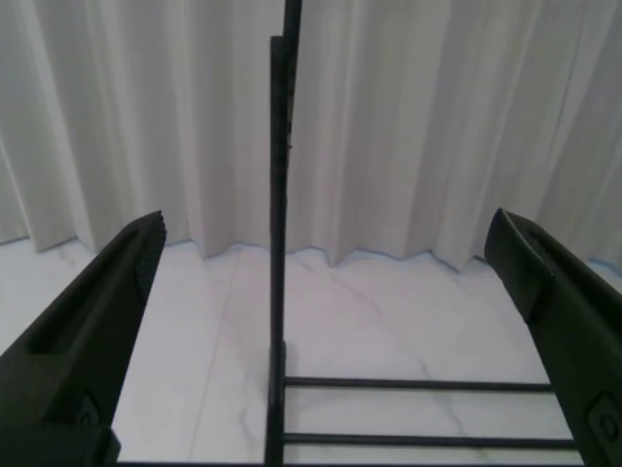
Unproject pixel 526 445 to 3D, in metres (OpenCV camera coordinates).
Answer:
(0.443, 0.436, 0.878)

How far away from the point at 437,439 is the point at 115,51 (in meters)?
1.23

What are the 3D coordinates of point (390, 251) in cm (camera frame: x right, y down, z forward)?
(26.8, 6.0, 144.4)

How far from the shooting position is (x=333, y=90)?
1.17 meters

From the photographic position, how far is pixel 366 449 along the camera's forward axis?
0.85 meters

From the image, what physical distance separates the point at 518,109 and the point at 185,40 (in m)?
0.92

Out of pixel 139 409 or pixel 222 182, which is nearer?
pixel 139 409

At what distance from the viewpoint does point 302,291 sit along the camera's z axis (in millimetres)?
1275

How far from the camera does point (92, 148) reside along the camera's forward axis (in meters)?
1.24

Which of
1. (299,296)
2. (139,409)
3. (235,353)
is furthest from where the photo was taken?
(299,296)

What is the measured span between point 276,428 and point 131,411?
1.055ft

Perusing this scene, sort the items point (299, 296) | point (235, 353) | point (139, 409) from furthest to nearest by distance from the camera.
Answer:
point (299, 296), point (235, 353), point (139, 409)

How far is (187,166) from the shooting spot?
128.4 cm

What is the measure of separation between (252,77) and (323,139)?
0.27m

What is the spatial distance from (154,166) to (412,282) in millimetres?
882

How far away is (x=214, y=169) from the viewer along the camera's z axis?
4.205 ft

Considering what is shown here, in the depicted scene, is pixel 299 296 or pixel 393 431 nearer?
pixel 393 431

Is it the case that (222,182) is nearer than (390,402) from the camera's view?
No

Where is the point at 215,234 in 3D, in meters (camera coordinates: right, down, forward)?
(-0.314, 0.003, 1.377)

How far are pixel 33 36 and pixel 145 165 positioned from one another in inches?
16.84

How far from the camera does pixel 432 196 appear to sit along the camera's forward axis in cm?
135.1

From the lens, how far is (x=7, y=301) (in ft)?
3.73

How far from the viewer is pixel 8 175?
4.096 feet
